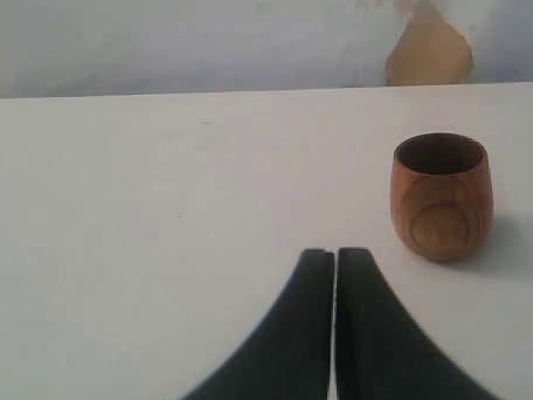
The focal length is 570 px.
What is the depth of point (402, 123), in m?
0.648
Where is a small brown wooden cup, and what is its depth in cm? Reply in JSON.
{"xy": [440, 188], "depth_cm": 38.7}
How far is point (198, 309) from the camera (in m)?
0.400
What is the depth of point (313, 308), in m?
0.090
